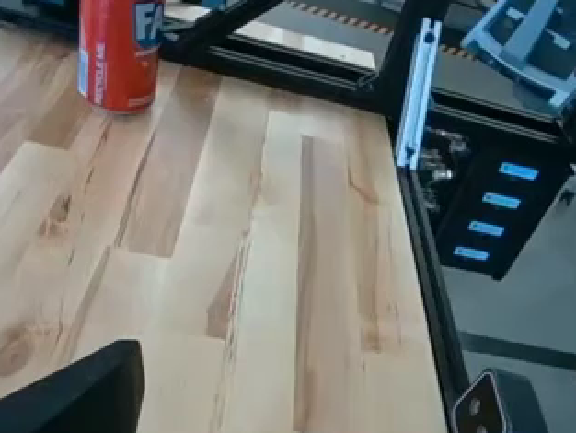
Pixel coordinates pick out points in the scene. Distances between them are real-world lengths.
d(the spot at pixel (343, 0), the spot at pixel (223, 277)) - 335 centimeters
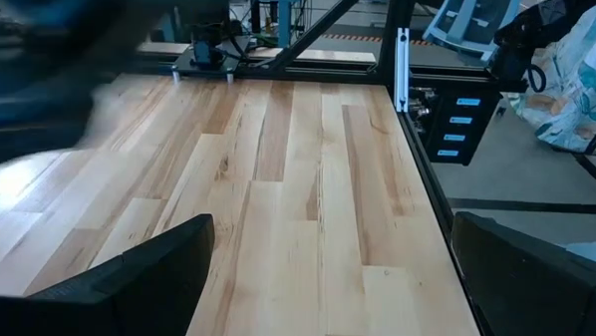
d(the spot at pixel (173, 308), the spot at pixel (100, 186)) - 39 centimeters
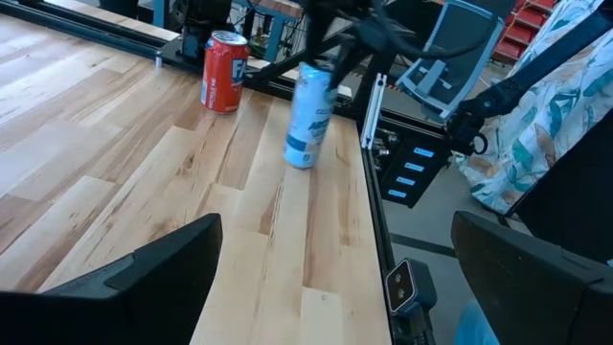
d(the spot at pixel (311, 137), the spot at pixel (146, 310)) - 39 centimeters
